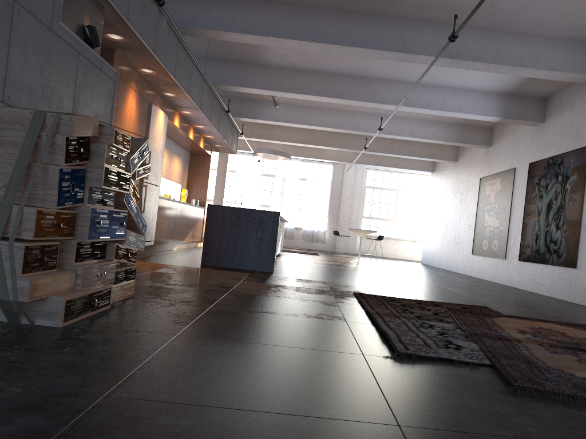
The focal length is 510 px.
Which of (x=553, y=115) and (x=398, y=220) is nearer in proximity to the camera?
(x=553, y=115)

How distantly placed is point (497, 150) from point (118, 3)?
33.4 feet

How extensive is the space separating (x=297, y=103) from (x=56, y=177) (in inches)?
417

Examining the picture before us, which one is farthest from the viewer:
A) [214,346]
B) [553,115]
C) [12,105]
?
[553,115]

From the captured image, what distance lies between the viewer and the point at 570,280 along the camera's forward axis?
878 centimetres

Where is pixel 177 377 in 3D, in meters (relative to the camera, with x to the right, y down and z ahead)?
(-0.59, 0.63, 2.18)

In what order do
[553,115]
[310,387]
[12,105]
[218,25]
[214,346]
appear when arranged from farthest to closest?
[553,115] > [218,25] > [12,105] > [214,346] > [310,387]

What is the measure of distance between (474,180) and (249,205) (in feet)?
33.9

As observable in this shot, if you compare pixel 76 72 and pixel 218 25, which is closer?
pixel 76 72

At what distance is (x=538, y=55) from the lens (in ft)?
24.6

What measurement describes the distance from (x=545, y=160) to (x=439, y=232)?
24.2 feet

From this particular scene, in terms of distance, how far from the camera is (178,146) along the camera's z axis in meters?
12.1

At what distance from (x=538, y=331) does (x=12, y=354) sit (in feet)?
13.6

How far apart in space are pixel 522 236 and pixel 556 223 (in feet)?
4.61

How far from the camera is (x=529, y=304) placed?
7.30 meters

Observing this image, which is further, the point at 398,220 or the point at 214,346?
the point at 398,220

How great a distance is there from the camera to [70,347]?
246cm

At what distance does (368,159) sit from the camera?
1902 cm

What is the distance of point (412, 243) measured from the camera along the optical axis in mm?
21989

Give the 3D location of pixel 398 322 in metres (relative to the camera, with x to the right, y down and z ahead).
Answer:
(0.70, 0.77, 4.23)

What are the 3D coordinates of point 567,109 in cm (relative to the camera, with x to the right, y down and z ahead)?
(475, -228, 951)

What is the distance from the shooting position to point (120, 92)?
22.0ft

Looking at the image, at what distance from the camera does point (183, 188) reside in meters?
13.1
